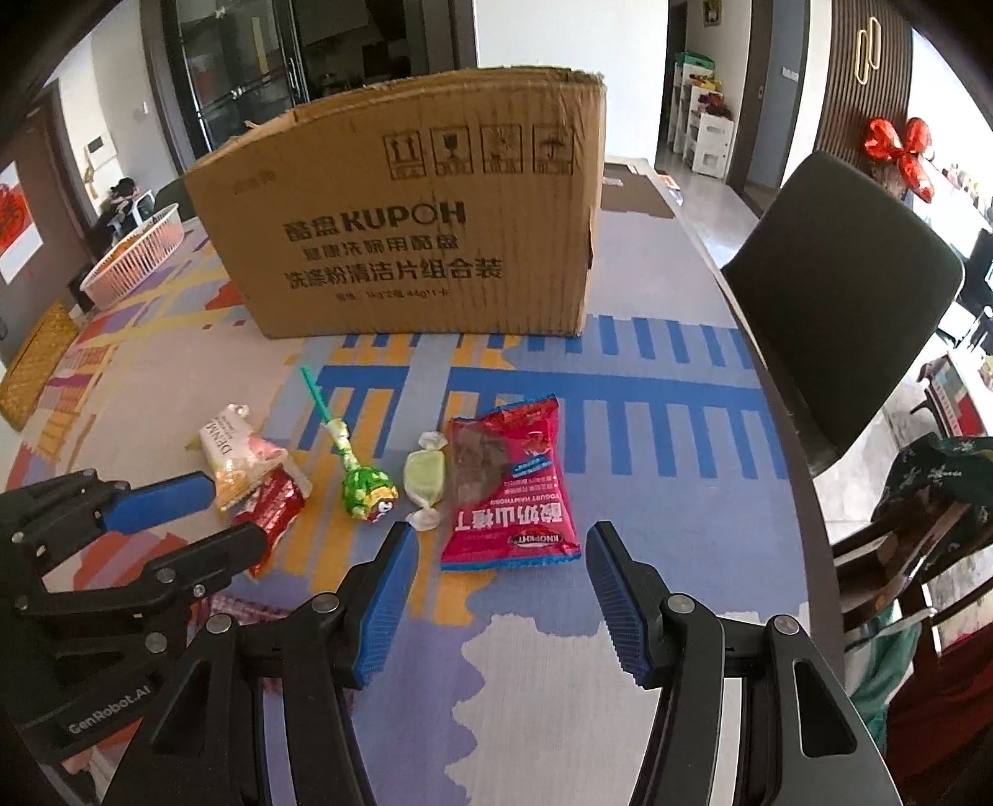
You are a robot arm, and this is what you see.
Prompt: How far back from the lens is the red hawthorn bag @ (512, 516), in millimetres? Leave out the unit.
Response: 151

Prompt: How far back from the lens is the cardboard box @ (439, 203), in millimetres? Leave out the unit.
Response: 154

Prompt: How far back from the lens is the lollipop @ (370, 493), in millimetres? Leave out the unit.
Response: 154

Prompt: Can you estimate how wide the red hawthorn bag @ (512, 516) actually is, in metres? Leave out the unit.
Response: 0.048

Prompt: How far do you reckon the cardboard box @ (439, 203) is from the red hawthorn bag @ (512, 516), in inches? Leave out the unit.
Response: 5.7

